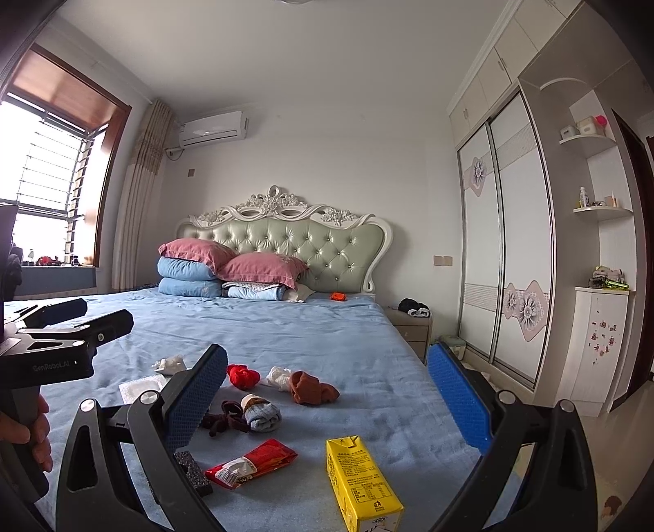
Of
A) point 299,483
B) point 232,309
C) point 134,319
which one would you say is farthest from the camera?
point 232,309

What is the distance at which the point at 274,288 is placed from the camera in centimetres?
172.8

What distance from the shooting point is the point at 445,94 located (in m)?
1.848

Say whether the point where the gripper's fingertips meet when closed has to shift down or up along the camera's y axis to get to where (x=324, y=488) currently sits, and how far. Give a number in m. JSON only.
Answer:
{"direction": "down", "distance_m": 0.191}

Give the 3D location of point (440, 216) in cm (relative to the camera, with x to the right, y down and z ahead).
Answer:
(109.5, -56.1, 217.9)

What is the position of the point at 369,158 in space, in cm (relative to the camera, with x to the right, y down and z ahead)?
(42.2, -112.4, 222.2)

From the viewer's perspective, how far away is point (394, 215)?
221.4 centimetres

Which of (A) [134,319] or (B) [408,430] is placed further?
(A) [134,319]

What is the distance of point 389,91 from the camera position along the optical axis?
1.990m

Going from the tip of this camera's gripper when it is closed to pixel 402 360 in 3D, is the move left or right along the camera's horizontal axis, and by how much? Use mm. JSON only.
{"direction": "right", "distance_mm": 212}

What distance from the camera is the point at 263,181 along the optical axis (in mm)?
2296

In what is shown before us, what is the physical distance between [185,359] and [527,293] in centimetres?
177.5

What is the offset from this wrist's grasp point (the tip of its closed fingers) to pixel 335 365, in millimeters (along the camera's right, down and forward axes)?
(23, 189, 472)

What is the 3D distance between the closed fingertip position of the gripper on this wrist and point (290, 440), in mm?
252

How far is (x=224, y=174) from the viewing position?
232.9 centimetres

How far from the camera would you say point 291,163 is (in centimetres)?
227.8

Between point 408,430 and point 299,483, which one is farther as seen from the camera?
point 408,430

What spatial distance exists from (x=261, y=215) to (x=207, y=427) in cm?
213.4

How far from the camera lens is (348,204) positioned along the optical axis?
88.24 inches

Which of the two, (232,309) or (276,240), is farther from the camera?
(276,240)

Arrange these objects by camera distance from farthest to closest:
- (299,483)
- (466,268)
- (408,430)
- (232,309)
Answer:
(466,268) → (232,309) → (408,430) → (299,483)

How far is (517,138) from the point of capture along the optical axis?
3.796ft

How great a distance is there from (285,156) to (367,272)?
138.6 centimetres

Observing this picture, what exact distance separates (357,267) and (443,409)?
1.778 m

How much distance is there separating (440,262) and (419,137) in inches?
51.03

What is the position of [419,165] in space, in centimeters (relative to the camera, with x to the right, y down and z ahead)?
(92.3, -107.1, 218.3)

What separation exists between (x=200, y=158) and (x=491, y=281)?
3.106 m
